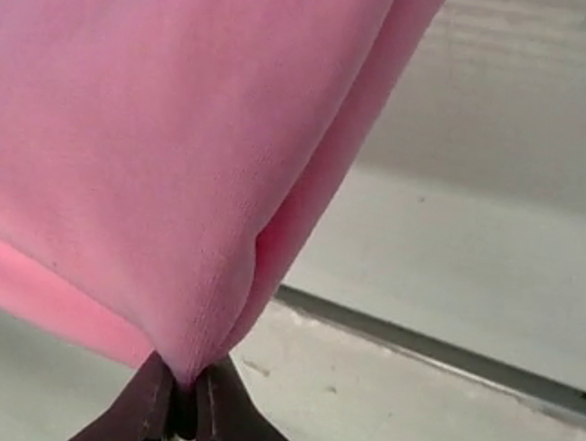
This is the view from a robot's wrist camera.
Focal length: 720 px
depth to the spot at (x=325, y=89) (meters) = 0.145
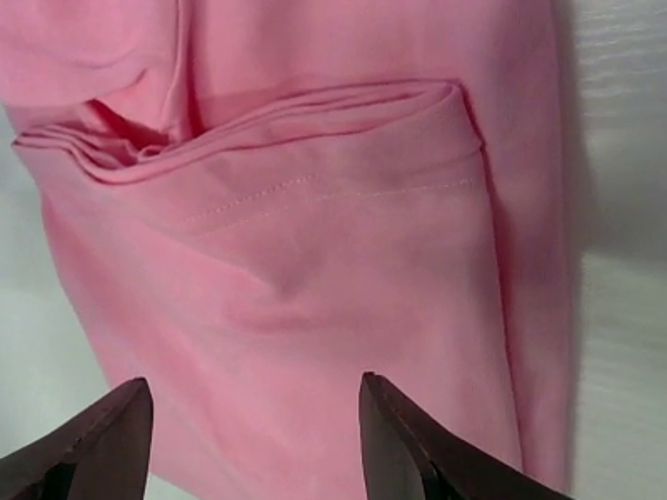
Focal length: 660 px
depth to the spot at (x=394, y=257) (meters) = 0.177
